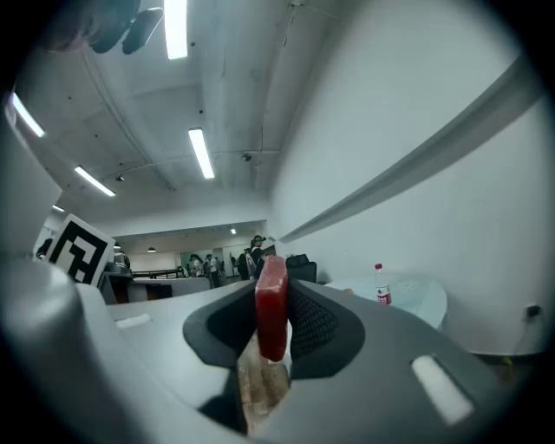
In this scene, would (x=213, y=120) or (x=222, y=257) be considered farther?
(x=222, y=257)

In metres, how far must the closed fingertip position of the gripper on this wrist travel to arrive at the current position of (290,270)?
1.841

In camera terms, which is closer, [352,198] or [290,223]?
[352,198]

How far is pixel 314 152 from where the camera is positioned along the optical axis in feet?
4.736

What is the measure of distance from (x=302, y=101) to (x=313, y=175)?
1112 mm

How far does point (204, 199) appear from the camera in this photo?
3.386m

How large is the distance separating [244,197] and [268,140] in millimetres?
1901

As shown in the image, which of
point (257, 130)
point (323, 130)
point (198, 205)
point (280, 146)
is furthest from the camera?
point (198, 205)

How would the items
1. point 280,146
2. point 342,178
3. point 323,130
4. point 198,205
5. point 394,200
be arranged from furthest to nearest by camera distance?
1. point 198,205
2. point 280,146
3. point 323,130
4. point 342,178
5. point 394,200

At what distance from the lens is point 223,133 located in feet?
6.398

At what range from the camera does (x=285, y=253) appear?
133.11 inches

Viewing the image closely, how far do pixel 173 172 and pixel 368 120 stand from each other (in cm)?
386.6

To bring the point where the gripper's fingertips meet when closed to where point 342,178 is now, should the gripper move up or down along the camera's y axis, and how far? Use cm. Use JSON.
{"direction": "up", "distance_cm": 43.1}

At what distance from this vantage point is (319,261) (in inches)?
75.38

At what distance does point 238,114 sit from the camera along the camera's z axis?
168.5 centimetres

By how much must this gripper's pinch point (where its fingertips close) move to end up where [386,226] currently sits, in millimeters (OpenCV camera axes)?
(886, 7, 785)

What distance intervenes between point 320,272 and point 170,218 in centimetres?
391.7

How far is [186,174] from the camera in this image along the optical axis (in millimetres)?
2910

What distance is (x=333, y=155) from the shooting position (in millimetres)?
1165

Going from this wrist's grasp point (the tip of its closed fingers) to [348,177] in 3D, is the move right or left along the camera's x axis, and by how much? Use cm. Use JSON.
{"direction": "right", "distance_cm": 62.0}

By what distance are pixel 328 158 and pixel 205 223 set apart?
3263 mm

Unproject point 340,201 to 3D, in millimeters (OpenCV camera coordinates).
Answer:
(610, -176, 1215)

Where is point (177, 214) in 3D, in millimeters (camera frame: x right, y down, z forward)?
(-2809, -133, 3112)

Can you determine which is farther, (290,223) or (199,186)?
(199,186)

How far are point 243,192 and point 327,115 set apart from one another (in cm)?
302.7

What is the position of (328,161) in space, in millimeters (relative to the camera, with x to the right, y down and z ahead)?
(518, -601, 1252)

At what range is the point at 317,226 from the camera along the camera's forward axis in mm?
1874
